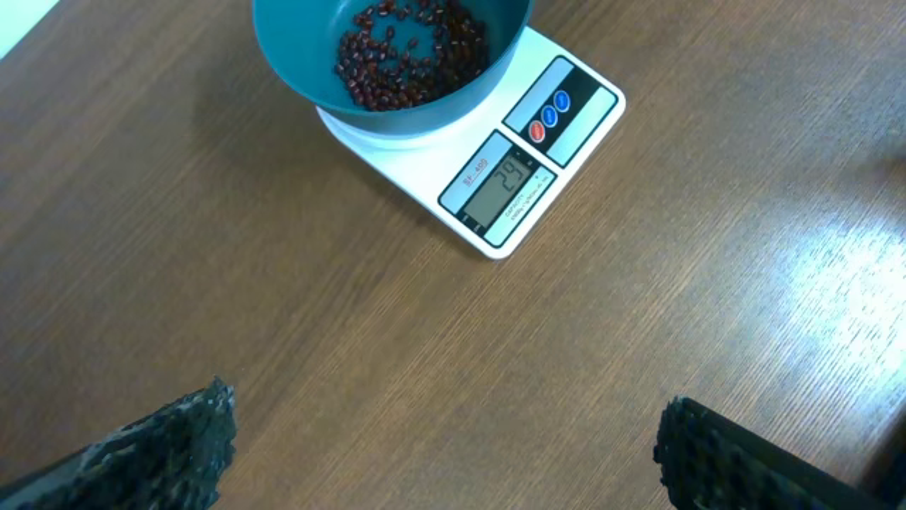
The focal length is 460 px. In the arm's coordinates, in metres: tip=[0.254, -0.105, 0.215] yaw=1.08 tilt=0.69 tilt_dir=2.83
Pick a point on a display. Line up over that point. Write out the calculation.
Display: at (511, 174)
Where the gripper would land: (500, 378)
Error right in the image ≈ 0.011 m
Error up in the image ≈ 0.139 m
Image right, in the arm's axes = (cos(yaw), sin(yaw)) = (cos(1.08), sin(1.08)) = (0.471, 0.882)
Image up, in the arm's axes = (-sin(yaw), cos(yaw)) = (-0.882, 0.471)
Move = error right × image right + error up × image up = 0.011 × (0.471, 0.882) + 0.139 × (-0.882, 0.471) = (-0.117, 0.075) m
New position = tip + move = (0.254, -0.105) + (-0.117, 0.075) = (0.137, -0.030) m
Distance to move = √((-0.117)² + 0.075²) = 0.139 m
Lined up before the move (within 0.02 m)? 0.139 ≥ 0.02, so no
